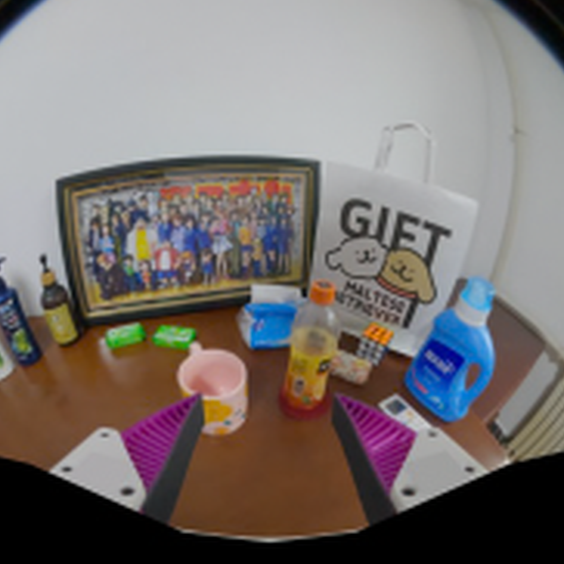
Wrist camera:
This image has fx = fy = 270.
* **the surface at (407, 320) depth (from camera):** 20.0in
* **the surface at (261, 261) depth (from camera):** 26.1in
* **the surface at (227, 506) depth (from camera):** 9.7in
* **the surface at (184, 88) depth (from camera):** 18.4in
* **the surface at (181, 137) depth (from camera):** 20.6in
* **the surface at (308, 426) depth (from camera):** 14.8in
